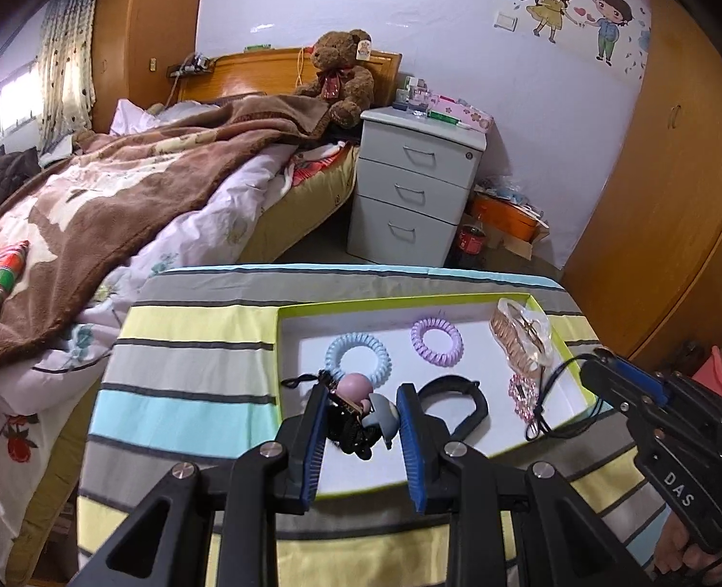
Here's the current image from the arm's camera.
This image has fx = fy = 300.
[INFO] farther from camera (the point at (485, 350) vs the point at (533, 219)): The point at (533, 219)
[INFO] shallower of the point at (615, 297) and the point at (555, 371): The point at (555, 371)
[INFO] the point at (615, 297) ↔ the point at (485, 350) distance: 890 mm
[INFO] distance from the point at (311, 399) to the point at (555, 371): 263 mm
